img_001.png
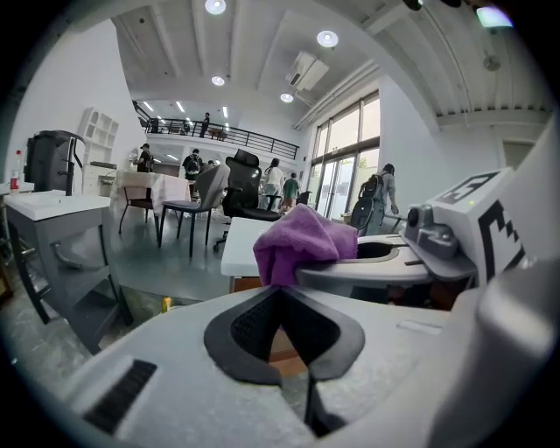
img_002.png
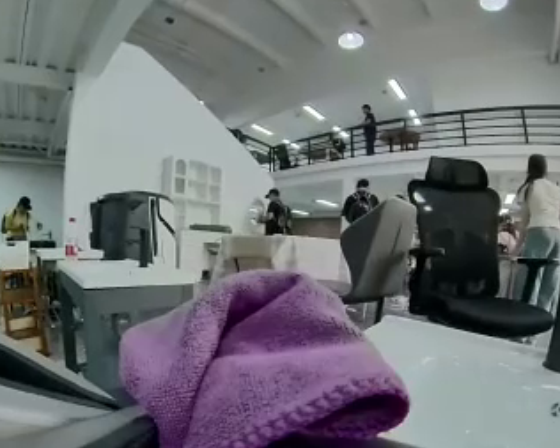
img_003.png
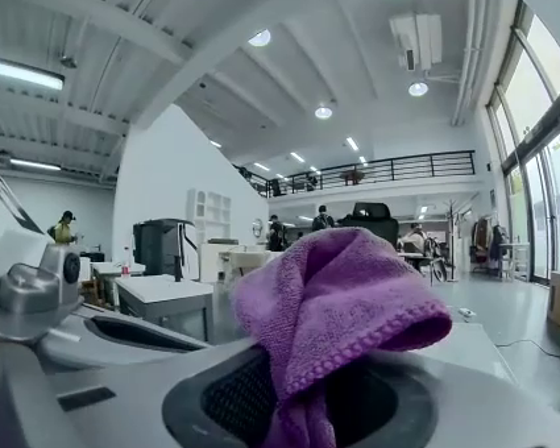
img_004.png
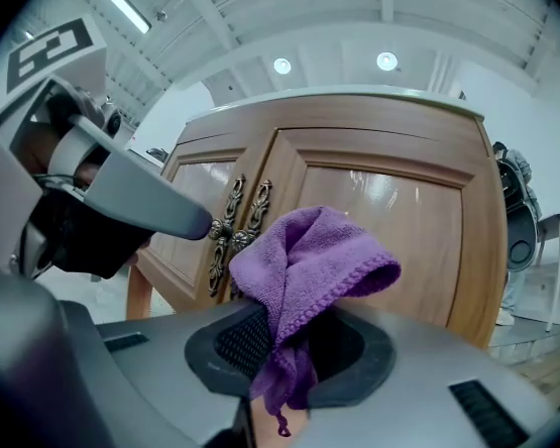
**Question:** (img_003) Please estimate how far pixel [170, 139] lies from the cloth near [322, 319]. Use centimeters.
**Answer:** 416.5 cm.

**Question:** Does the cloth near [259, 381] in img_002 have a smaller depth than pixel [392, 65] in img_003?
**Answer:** Yes.

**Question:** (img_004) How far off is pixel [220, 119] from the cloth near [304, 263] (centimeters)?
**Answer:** 30.7 cm.

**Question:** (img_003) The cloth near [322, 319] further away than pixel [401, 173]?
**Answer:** No.

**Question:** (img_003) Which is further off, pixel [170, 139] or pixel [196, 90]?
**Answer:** Pixel [196, 90].

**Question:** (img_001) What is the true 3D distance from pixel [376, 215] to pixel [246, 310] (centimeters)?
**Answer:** 199.9 cm.

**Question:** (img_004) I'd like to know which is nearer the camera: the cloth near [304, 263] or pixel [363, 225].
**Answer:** The cloth near [304, 263].

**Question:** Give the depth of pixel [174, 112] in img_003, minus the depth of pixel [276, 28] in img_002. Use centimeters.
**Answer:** -153.1 cm.

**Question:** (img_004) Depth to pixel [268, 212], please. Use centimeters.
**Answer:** 15.7 cm.

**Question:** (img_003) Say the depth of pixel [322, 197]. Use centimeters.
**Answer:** 636.3 cm.

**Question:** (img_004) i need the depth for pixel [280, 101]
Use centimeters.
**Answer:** 20.2 cm.

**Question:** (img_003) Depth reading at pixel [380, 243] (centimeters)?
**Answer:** 10.2 cm.

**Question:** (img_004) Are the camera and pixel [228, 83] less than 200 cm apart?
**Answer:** No.

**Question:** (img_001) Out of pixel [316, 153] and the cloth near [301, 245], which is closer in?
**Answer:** The cloth near [301, 245].

